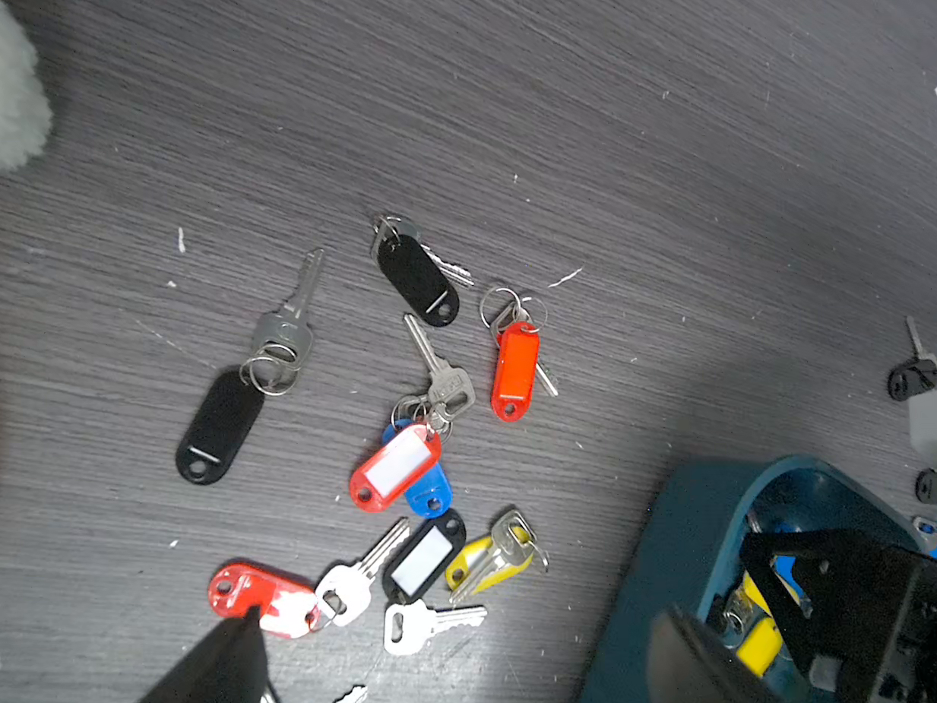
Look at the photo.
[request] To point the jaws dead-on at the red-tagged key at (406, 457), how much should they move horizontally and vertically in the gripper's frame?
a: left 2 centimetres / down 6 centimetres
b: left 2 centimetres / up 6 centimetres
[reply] a
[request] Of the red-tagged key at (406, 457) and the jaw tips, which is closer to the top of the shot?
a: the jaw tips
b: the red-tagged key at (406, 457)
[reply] b
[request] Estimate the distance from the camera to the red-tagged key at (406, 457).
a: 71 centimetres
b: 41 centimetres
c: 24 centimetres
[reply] c
